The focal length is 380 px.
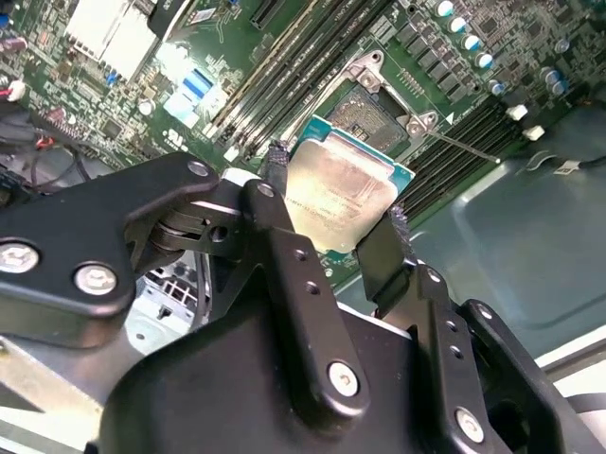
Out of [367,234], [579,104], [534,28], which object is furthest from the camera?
[579,104]

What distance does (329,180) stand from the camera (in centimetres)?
14.0

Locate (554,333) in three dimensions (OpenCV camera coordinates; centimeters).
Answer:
(11.4, 4.9, 16.8)

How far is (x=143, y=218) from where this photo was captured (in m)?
0.08

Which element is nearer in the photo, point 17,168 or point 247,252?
point 247,252

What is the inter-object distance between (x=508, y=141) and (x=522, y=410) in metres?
0.22

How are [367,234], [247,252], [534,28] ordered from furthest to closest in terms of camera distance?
[534,28], [367,234], [247,252]

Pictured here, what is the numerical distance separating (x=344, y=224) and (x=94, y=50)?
0.20 m

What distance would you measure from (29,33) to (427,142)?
270mm

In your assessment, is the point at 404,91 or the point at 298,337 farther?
the point at 404,91

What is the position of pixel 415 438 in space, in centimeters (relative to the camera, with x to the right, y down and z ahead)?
(2.1, 3.9, 6.8)

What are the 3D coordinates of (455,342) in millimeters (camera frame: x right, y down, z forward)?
(37, 28, 89)

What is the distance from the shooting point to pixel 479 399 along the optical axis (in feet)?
0.25

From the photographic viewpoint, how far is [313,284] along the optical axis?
80 mm

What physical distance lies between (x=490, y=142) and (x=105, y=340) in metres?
0.27

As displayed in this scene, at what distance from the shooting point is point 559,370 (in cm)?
16.2

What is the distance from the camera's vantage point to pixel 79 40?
0.23 m

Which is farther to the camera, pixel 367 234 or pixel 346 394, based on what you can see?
pixel 367 234

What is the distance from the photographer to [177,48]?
0.778ft

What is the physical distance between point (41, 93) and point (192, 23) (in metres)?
0.15

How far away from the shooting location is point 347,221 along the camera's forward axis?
0.15 meters

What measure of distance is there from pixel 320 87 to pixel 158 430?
231 mm

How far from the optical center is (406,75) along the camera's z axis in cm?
23.9
